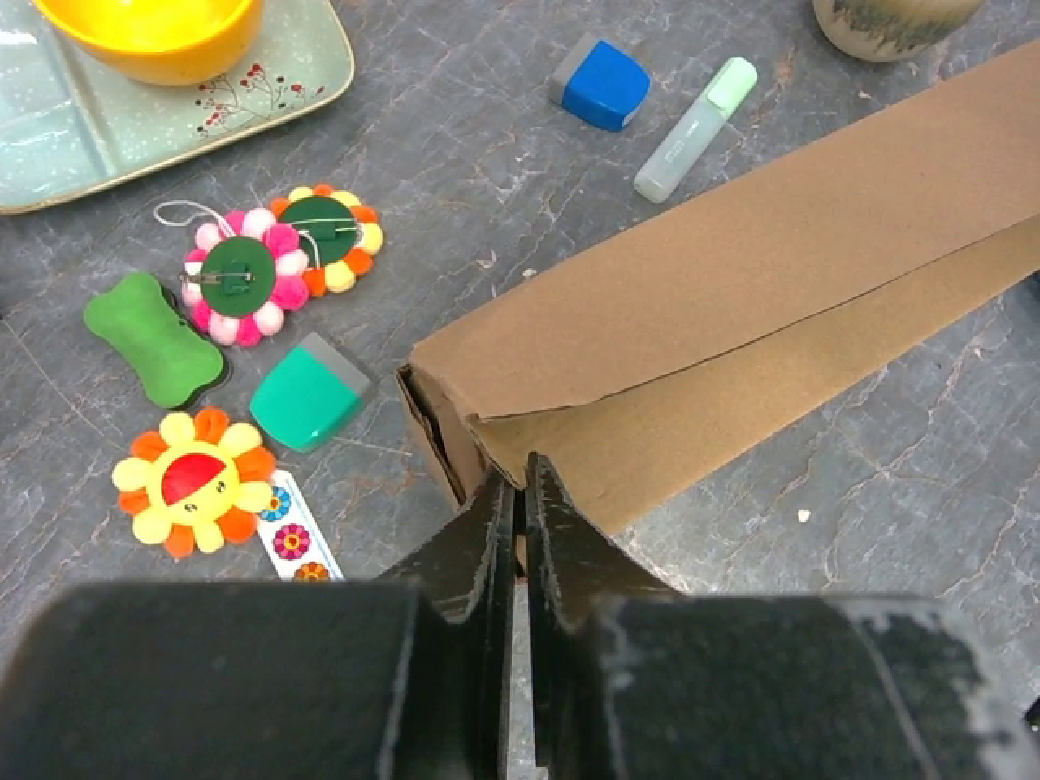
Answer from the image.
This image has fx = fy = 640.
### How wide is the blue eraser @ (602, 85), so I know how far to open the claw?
5.2 cm.

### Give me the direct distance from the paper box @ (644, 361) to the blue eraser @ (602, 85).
29.9 cm.

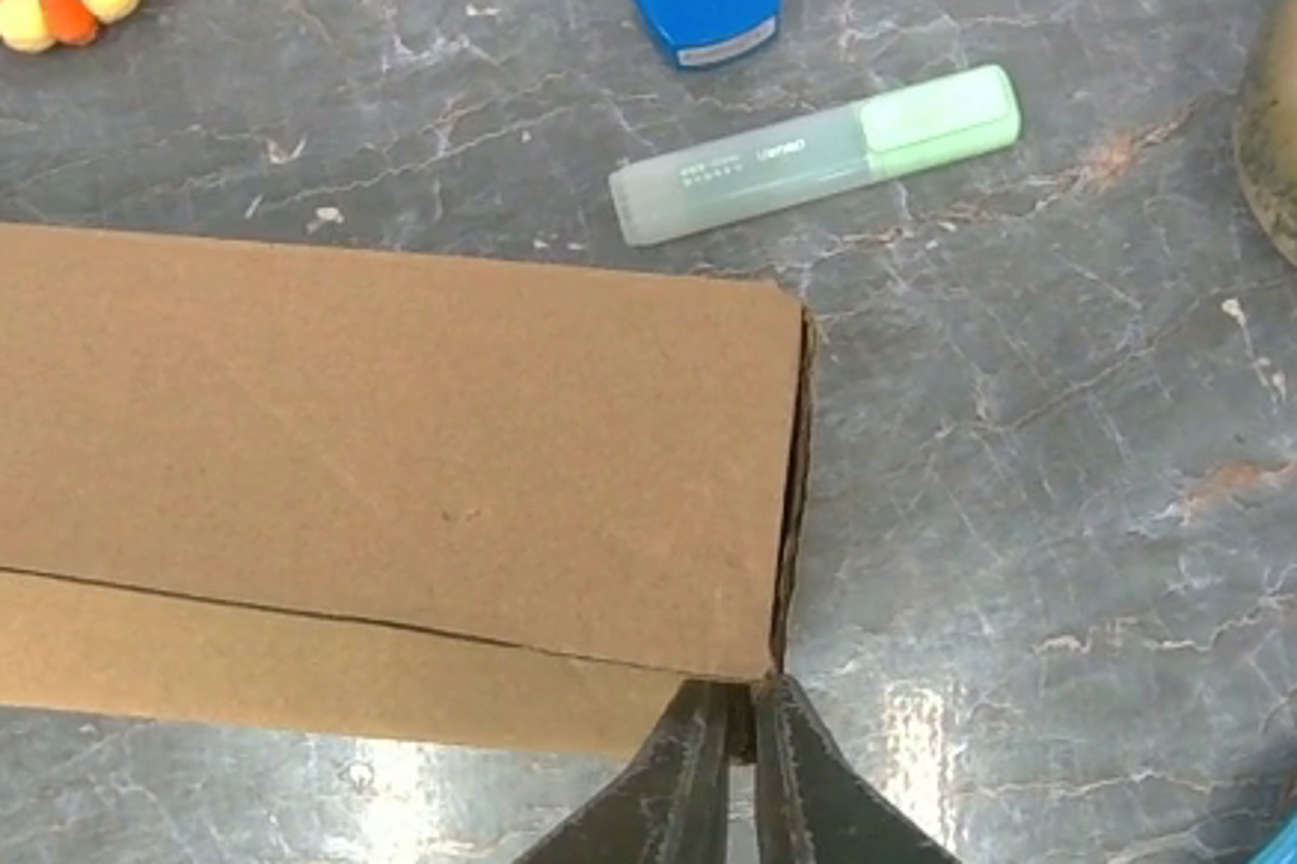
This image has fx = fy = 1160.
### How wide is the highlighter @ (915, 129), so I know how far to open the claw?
2.2 cm.

